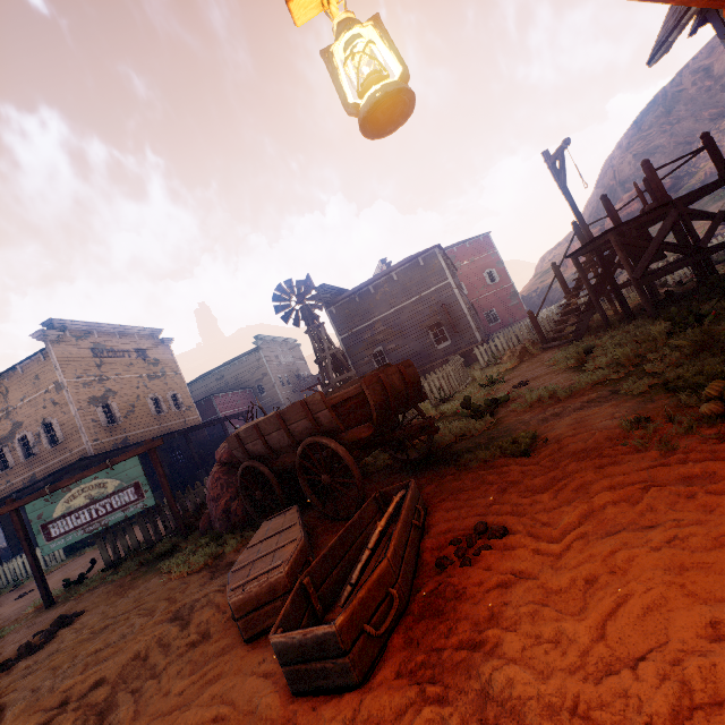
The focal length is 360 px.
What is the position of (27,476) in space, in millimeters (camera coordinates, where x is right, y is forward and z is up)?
(-19868, 21516, -6757)

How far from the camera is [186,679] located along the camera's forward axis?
2734 mm

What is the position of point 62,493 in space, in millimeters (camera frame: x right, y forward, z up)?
(-6338, 7668, -2768)

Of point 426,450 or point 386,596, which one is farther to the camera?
point 426,450

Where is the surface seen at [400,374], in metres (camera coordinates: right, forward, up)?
(0.51, 4.90, -0.16)

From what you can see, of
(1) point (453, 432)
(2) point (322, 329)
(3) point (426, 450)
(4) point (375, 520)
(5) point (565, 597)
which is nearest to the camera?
(5) point (565, 597)

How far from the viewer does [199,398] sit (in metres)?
37.3

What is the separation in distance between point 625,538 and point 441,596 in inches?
45.9

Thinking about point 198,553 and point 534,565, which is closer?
point 534,565

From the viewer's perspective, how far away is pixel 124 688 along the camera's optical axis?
2961 mm

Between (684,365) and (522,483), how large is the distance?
2.63 meters

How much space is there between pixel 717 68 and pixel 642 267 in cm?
7113

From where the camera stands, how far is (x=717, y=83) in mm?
49719

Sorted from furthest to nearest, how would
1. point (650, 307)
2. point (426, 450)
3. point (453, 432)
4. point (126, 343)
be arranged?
point (126, 343), point (650, 307), point (453, 432), point (426, 450)

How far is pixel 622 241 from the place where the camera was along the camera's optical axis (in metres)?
8.61

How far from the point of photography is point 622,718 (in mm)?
1277

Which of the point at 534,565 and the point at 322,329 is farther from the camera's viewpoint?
the point at 322,329

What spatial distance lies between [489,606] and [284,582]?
1616 mm

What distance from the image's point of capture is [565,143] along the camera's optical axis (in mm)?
9711

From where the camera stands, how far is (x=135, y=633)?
3711mm

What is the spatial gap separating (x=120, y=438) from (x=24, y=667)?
21.7 meters

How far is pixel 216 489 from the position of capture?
7062 millimetres

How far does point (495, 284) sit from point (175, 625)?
40.3 m
